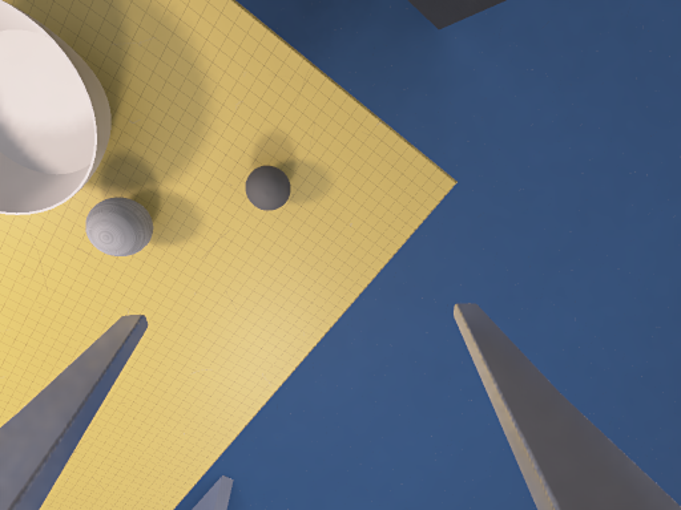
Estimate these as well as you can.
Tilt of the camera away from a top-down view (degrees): 24
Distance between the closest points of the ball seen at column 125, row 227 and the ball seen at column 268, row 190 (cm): 10
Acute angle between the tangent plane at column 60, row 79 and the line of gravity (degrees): 90
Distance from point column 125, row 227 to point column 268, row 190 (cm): 13
